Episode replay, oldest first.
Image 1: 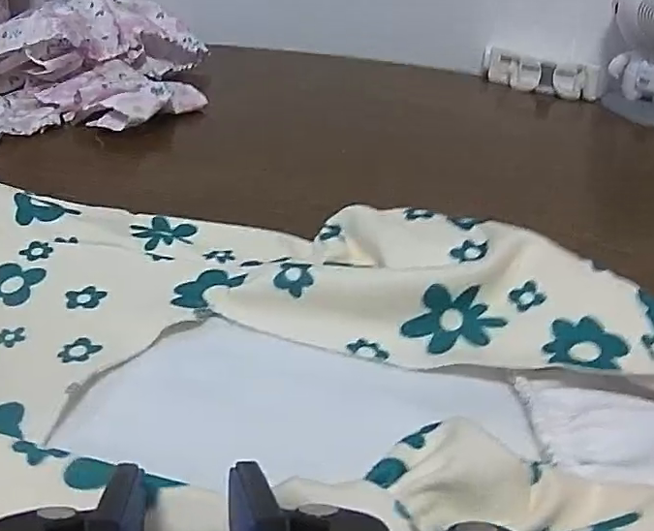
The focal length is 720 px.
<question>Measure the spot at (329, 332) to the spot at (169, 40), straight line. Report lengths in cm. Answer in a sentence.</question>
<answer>The estimated distance from the spot at (169, 40) to the spot at (329, 332) is 38.0 centimetres.</answer>
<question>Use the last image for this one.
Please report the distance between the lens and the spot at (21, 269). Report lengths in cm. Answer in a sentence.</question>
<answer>The spot at (21, 269) lies at roughly 27.0 centimetres from the camera.</answer>
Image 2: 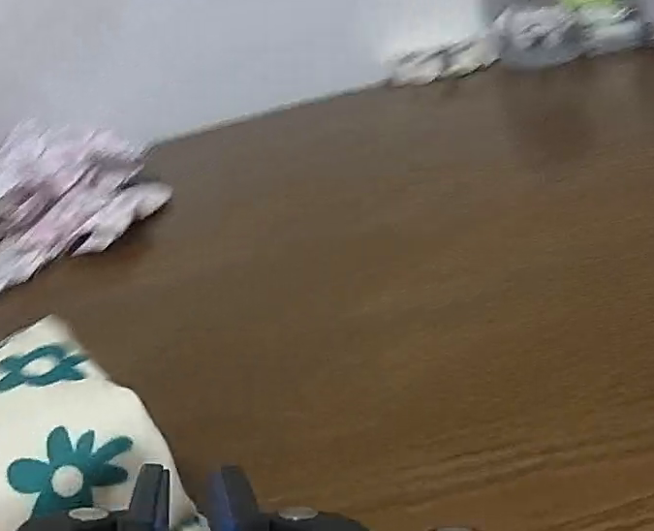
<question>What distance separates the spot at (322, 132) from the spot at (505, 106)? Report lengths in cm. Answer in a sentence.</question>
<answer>In the real scene, the spot at (322, 132) and the spot at (505, 106) are separated by 15.8 centimetres, point to point.</answer>
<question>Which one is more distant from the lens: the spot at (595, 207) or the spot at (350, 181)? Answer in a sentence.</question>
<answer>Comparing how far the spot at (595, 207) and the spot at (350, 181) are from the camera, the farther is the spot at (350, 181).</answer>
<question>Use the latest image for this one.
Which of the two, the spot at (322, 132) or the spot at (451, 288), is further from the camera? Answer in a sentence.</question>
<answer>Of the spot at (322, 132) and the spot at (451, 288), the camera is farther from the spot at (322, 132).</answer>
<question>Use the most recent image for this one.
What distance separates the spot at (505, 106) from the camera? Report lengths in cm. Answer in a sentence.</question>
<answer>The depth of the spot at (505, 106) is 55.5 centimetres.</answer>
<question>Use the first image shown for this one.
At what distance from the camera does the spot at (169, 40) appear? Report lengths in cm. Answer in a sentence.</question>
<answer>The z-distance from the camera to the spot at (169, 40) is 55.1 centimetres.</answer>
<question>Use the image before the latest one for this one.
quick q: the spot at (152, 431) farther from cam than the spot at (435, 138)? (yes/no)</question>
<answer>no</answer>
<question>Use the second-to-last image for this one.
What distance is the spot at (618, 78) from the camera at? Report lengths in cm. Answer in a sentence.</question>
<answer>Relative to the camera, the spot at (618, 78) sits at a depth of 61.4 centimetres.</answer>
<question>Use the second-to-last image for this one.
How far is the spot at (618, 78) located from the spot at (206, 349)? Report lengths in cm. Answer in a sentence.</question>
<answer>The direct distance between the spot at (618, 78) and the spot at (206, 349) works out to 52.6 centimetres.</answer>
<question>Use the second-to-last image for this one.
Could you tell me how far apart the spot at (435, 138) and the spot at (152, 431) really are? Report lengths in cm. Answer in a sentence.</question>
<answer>The distance from the spot at (435, 138) to the spot at (152, 431) is 32.6 centimetres.</answer>
